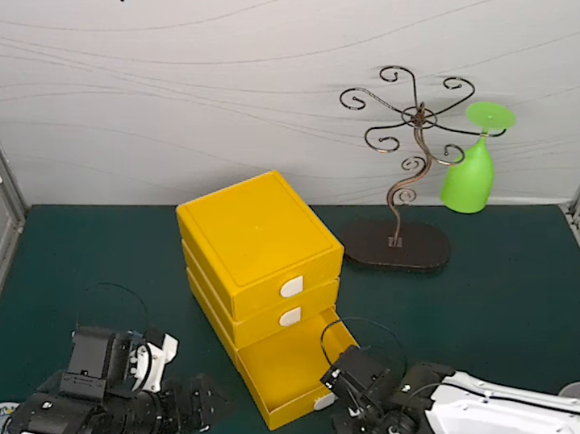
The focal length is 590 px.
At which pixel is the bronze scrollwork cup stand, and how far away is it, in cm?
(395, 243), 116.1 cm
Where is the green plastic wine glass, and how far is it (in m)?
(466, 179), 0.962 m
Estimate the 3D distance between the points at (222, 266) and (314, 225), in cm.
16.1
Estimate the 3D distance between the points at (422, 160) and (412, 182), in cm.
4.7
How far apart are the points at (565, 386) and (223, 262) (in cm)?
55.6
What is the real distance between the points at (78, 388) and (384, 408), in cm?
33.2
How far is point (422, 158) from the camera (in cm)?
99.2
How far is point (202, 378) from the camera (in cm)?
72.3
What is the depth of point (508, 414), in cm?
54.9
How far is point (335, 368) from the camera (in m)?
0.705
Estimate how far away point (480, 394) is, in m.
0.581
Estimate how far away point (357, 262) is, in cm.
113.8
